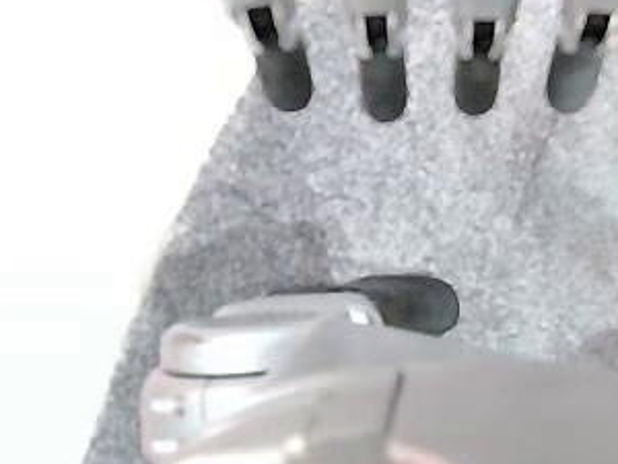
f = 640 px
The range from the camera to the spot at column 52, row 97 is 68 cm.
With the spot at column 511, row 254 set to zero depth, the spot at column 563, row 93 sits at -46 cm.
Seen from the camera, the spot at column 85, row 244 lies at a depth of 66 cm.
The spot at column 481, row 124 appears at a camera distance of 68 cm.
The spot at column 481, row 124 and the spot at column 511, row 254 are 14 cm apart.
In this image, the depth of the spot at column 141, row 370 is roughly 64 cm.
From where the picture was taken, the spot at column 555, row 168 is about 67 cm away.
